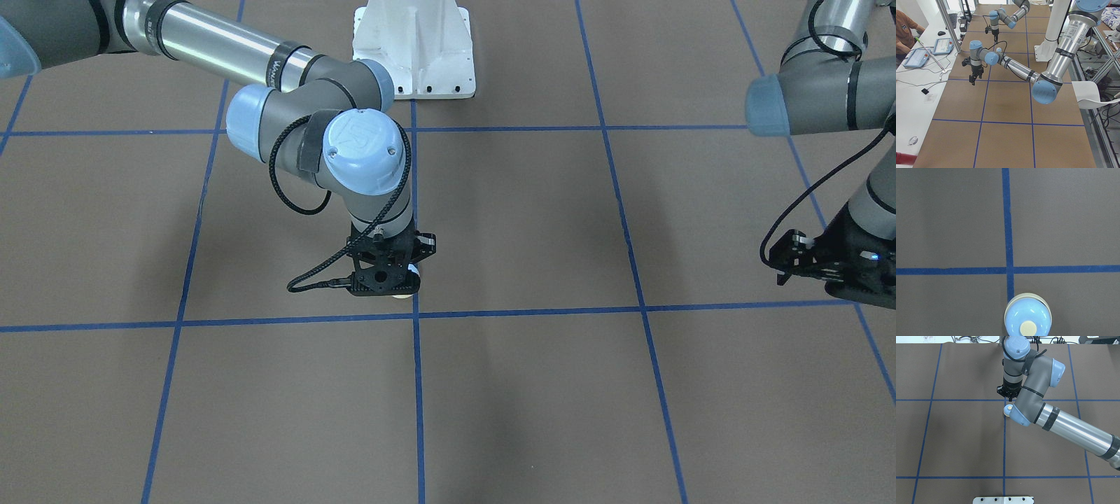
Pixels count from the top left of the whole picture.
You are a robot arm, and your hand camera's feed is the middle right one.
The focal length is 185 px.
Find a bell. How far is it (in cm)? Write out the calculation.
Location: (1027, 322)
Opposite edges: (1004, 324), (1050, 312)
Apparent size = sqrt((1050 - 1004)^2 + (324 - 312)^2) = 48 px
True size: about 6.1 cm
Distance = focal length * true size / apparent size = 185 * 6.1 / 48 = 23.5 cm
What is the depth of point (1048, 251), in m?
0.26
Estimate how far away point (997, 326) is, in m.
0.27
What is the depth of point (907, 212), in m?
0.26
